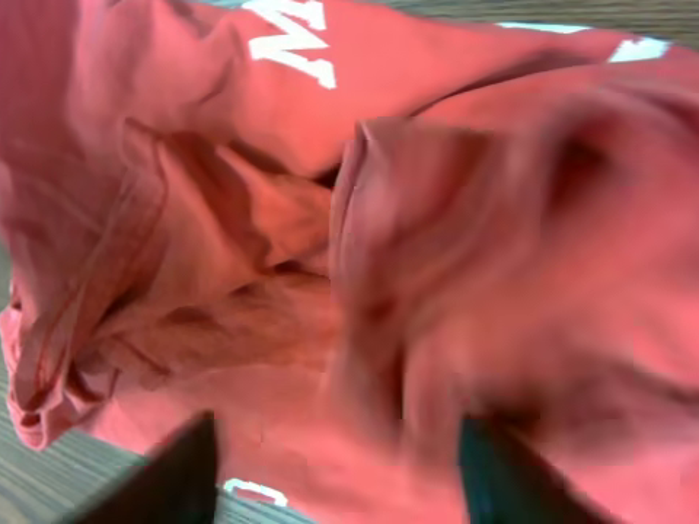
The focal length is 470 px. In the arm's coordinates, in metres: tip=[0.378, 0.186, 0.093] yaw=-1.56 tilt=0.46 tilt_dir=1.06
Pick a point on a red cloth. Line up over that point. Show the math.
Red cloth: at (168, 114)
Spot straight below the gripper: (445, 311)
Gap right in the image: about -0.125 m
Gap up in the image: about 0.074 m
Image right, in the arm's axes = (cos(yaw), sin(yaw)) = (cos(-1.56), sin(-1.56)) = (0.011, -1.000)
Image up, in the arm's axes = (-sin(yaw), cos(yaw)) = (1.000, 0.011)
Move = gap right * image right + gap up * image up = -0.125 * (0.011, -1.000) + 0.074 * (1.000, 0.011) = (0.073, 0.126) m
New position = tip + move = (0.378, 0.186) + (0.073, 0.126) = (0.451, 0.312) m
Length of the move = sqrt(0.073^2 + 0.126^2) = 0.146 m
Lined up already (within 0.02 m)? 0.146 >= 0.02, so no
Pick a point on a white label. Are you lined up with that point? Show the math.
White label: at (274, 48)
Spot straight below the gripper: (445, 311)
Gap right in the image: about -0.068 m
Gap up in the image: about 0.096 m
Image right, in the arm's axes = (cos(yaw), sin(yaw)) = (cos(-1.56), sin(-1.56)) = (0.011, -1.000)
Image up, in the arm's axes = (-sin(yaw), cos(yaw)) = (1.000, 0.011)
Move = gap right * image right + gap up * image up = -0.068 * (0.011, -1.000) + 0.096 * (1.000, 0.011) = (0.095, 0.069) m
New position = tip + move = (0.378, 0.186) + (0.095, 0.069) = (0.473, 0.255) m
Length of the move = sqrt(0.095^2 + 0.069^2) = 0.117 m
Lined up (within 0.02 m)? 0.117 >= 0.02, so no
